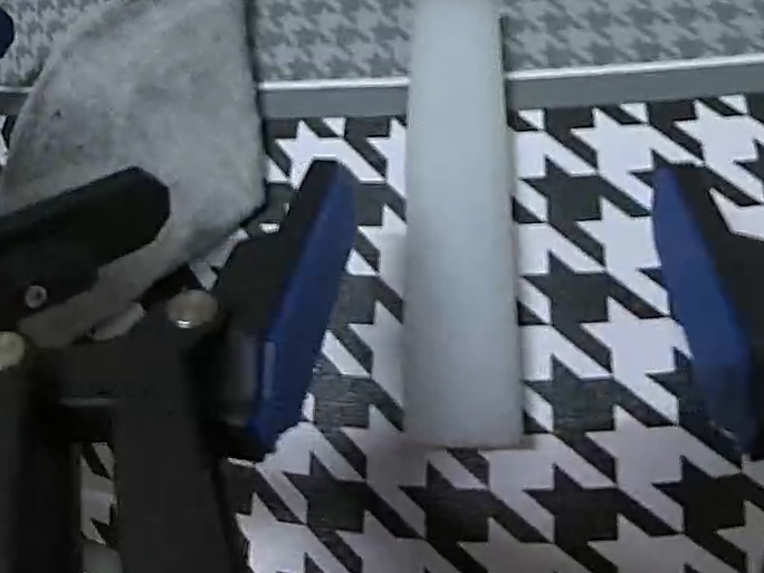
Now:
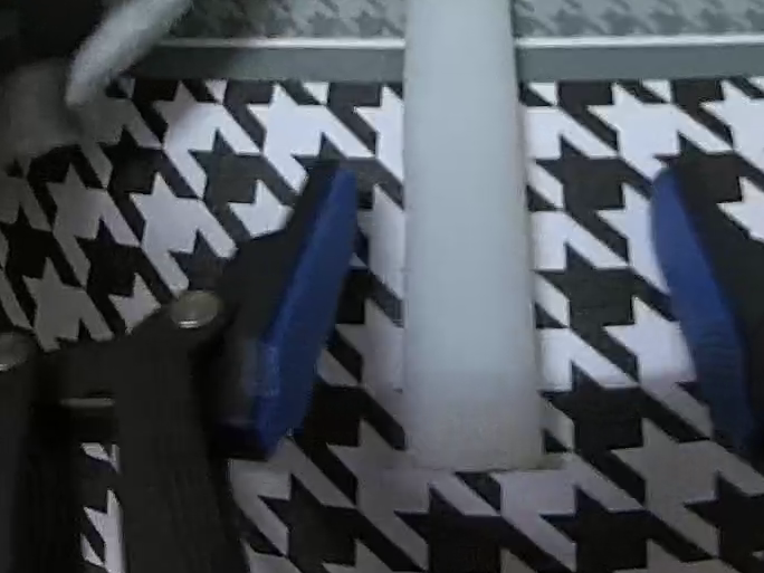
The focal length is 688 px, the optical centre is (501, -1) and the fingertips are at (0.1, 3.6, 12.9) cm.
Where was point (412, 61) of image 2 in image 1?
[413, 98]
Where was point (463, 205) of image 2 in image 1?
[455, 219]
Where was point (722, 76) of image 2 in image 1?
[694, 96]
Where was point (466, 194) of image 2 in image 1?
[455, 212]
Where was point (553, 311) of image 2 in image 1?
[536, 310]
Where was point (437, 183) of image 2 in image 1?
[430, 203]
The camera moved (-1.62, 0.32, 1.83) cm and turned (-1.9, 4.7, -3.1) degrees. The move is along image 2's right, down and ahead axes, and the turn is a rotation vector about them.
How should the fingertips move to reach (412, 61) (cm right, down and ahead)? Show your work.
Same point in image 1: (413, 98)
Lens distortion: small
With the camera's turn undone = (413, 98) rotated by (1.9, -4.7, 3.1) degrees = (351, 70)
Disparity in x = 351 − 412 = -61 px
Pixels from centre = 351 − 501 = -150 px
Depth = (focal length × move right − pixels from centre × move ahead) / disparity = (688 × (-1.62) − (-150) × 1.83) / (-61) = (-1114.56 − (-274.5)) / (-61) = -840.06 / (-61) = 13.8 cm
Right of the camera = (x − centre x) × depth / focal length = (412 − 501) × 13.8 / 688 = -1.8 cm
Down from the camera = (y − centre y) × depth / focal length = (61 − (-1)) × 13.8 / 688 = 1.2 cm
From the fingertips = (right, down, depth) − fingertips = (-1.8, 1.2, 13.8) − (0.1, 3.6, 12.9) = (-1.9, -2.4, 0.9) cm
Would the fingertips close on that exact spot? no
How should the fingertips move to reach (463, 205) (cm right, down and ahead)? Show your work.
Same point in image 1: (455, 219)
Lens distortion: small
With the camera's turn undone = (455, 219) rotated by (1.9, -4.7, 3.1) degrees = (387, 192)
Disparity in x = 387 − 463 = -76 px
Pixels from centre = 387 − 501 = -114 px
Depth = (focal length × move right − pixels from centre × move ahead) / disparity = (688 × (-1.62) − (-114) × 1.83) / (-76) = (-1114.56 − (-208.62)) / (-76) = -905.94 / (-76) = 11.9 cm
Right of the camera = (x − centre x) × depth / focal length = (463 − 501) × 11.9 / 688 = -0.7 cm
Down from the camera = (y − centre y) × depth / focal length = (205 − (-1)) × 11.9 / 688 = 3.6 cm
From the fingertips = (right, down, depth) − fingertips = (-0.7, 3.6, 11.9) − (0.1, 3.6, 12.9) = (-0.8, 0.0, -1.0) cm
Would the fingertips close on that exact spot? yes
